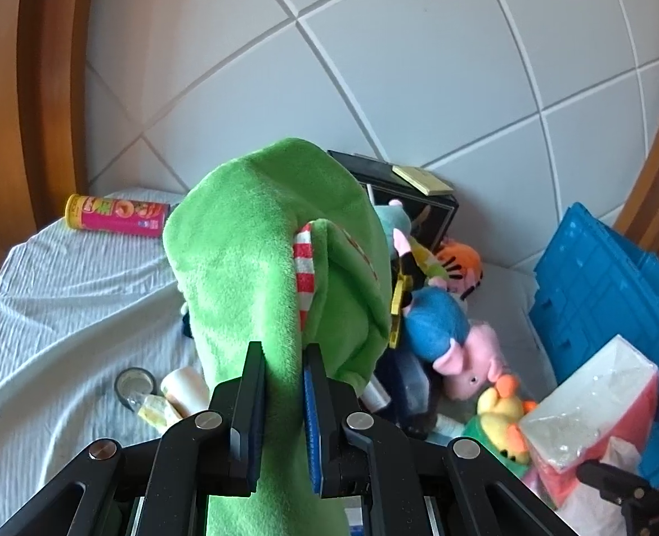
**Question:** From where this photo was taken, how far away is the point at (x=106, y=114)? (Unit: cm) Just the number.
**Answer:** 62.7

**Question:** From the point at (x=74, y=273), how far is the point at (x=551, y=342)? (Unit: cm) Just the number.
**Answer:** 94.0

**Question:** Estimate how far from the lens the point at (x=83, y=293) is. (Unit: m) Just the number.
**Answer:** 0.458

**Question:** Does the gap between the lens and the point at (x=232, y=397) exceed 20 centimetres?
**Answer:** no

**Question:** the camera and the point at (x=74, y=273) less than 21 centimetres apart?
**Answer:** no

